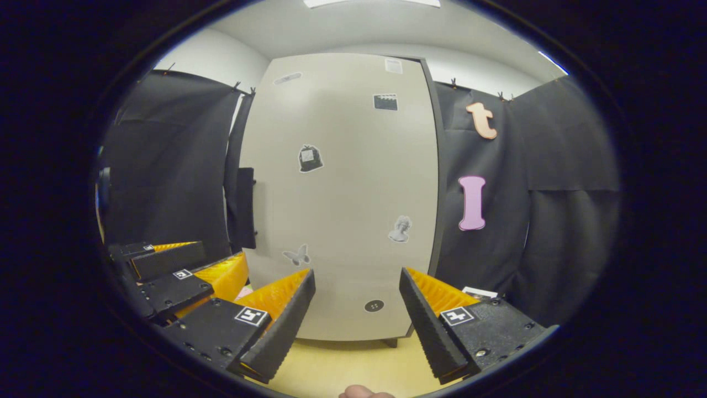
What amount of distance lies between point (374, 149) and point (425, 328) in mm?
266

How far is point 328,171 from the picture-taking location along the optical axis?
0.276m

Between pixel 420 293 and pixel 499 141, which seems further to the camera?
pixel 499 141

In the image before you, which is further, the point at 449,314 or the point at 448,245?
the point at 448,245

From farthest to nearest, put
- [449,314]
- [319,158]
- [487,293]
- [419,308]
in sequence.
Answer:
1. [487,293]
2. [319,158]
3. [419,308]
4. [449,314]

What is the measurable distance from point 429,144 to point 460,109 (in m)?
0.789

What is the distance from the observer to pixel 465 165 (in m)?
0.723

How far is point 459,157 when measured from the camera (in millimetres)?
726

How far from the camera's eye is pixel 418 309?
89mm

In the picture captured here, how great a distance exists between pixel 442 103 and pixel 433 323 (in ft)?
3.414

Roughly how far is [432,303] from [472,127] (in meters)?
0.990

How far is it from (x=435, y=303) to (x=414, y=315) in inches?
0.84

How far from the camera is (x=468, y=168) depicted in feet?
2.359

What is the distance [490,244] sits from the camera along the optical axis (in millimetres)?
676

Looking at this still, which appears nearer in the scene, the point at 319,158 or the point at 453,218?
the point at 319,158

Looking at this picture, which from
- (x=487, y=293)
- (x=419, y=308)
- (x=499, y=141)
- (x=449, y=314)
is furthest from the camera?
(x=499, y=141)

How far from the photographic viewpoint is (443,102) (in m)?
0.724

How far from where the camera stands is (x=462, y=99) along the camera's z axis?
705mm

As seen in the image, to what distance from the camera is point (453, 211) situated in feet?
2.357

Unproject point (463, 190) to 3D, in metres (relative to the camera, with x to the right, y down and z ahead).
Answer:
(0.501, -0.066, 0.716)

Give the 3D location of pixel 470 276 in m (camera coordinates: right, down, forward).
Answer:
(0.578, 0.415, 0.681)

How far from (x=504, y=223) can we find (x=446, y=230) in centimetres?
35.6

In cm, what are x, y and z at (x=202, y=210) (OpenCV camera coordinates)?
(-53.0, 2.9, 44.5)
